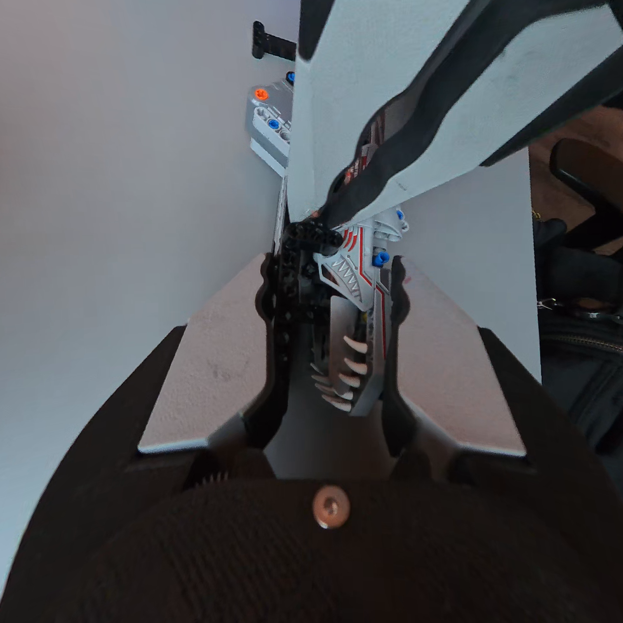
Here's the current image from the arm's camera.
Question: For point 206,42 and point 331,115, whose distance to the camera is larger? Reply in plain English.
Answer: Comparing point 331,115 and point 206,42, the more distant object is point 206,42.

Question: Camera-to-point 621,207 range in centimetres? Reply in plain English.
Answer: Along the camera's viewing axis, point 621,207 is 37.6 centimetres out.

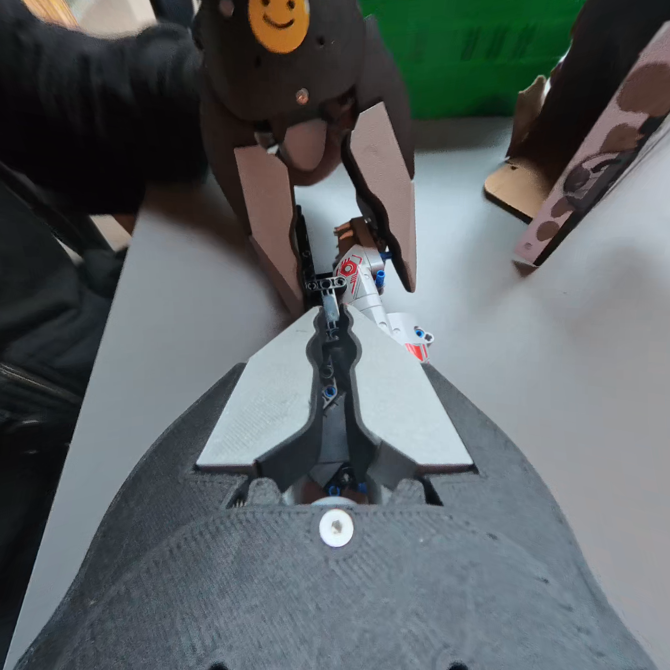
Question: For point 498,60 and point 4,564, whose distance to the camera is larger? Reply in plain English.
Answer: Comparing point 4,564 and point 498,60, the more distant object is point 498,60.

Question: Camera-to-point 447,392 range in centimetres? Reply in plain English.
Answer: Along the camera's viewing axis, point 447,392 is 8.4 centimetres out.

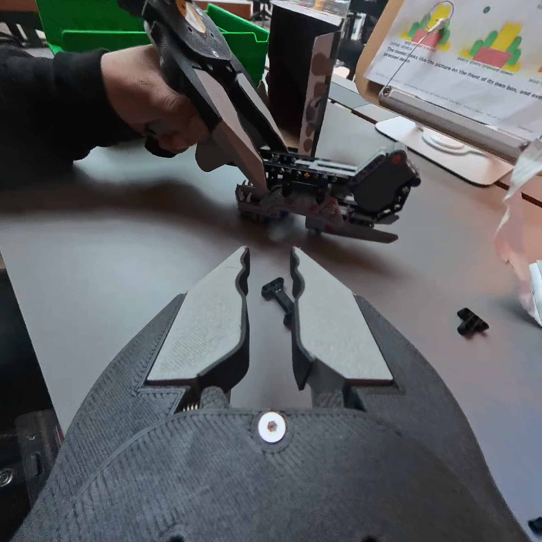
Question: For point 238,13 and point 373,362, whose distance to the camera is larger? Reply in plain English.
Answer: Comparing point 373,362 and point 238,13, the more distant object is point 238,13.

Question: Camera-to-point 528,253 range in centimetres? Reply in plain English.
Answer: Along the camera's viewing axis, point 528,253 is 27.7 centimetres out.

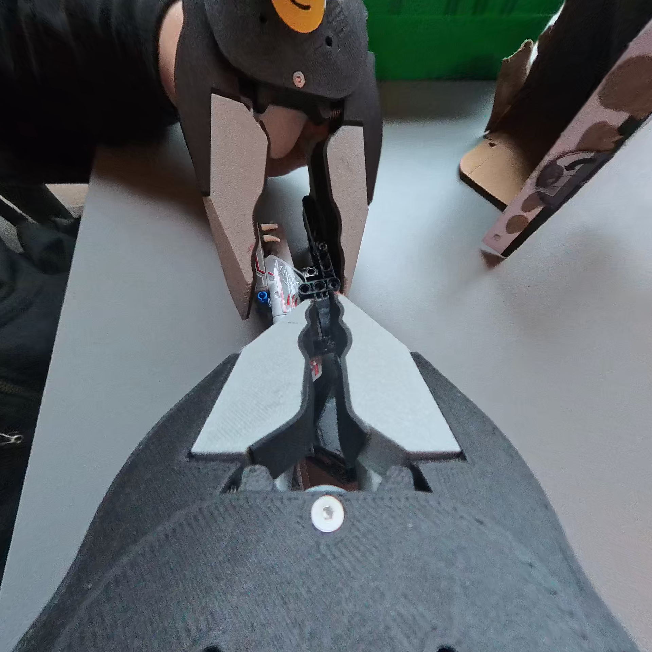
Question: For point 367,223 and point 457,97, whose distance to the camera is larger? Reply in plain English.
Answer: Comparing point 457,97 and point 367,223, the more distant object is point 457,97.

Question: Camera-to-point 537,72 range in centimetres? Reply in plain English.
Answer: Along the camera's viewing axis, point 537,72 is 22.2 centimetres out.

